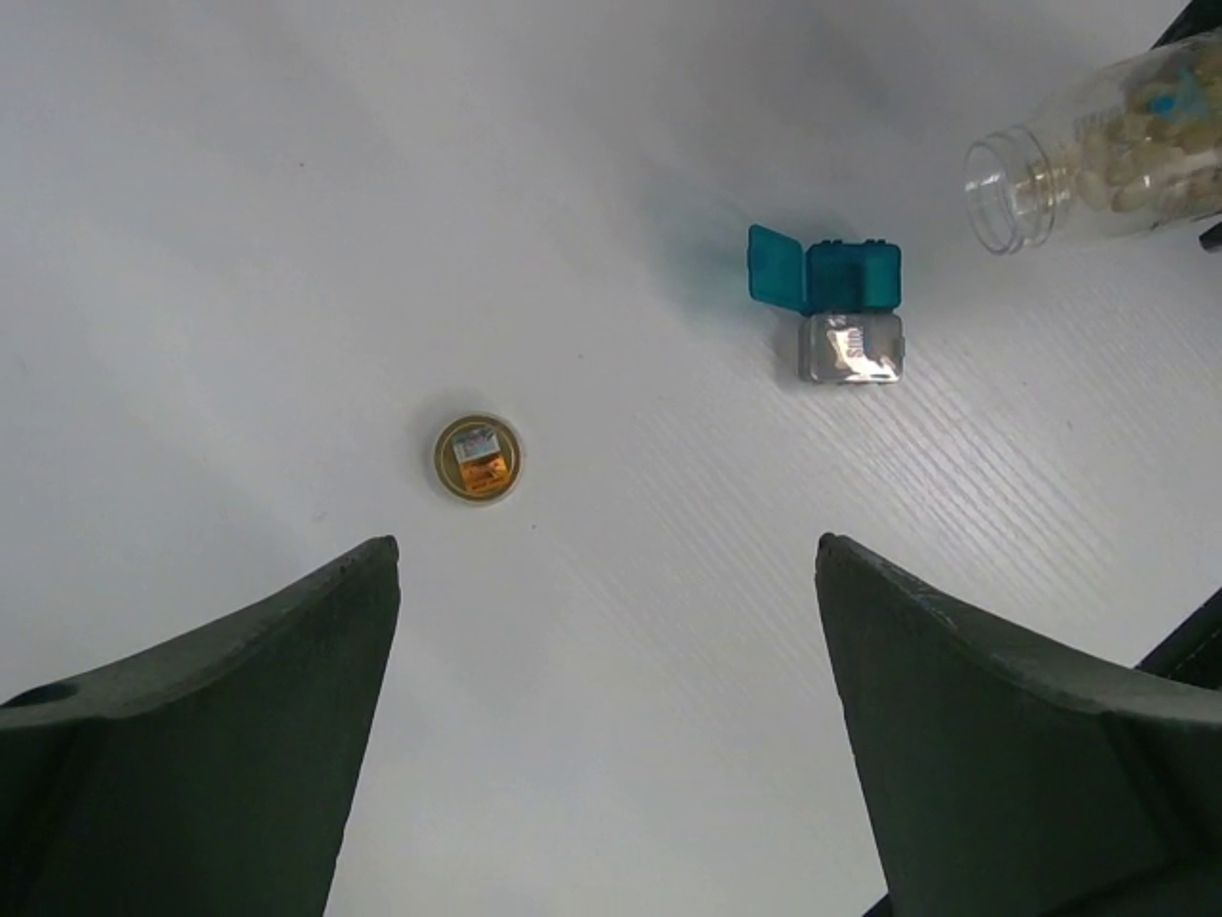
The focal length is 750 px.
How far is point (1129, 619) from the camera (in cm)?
33.0
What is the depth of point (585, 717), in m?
0.323
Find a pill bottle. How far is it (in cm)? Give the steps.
Location: (1117, 157)
Edge pixels: (1083, 80), (1123, 236)
Span in the image = √((1123 − 1083)² + (236 − 80)²) = 161 px
Physical span ≈ 4.6 cm
Depth = focal length × physical span ÷ span in the image = 750 × 4.6 ÷ 161 = 21.4 cm
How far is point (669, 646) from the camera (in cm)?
32.4
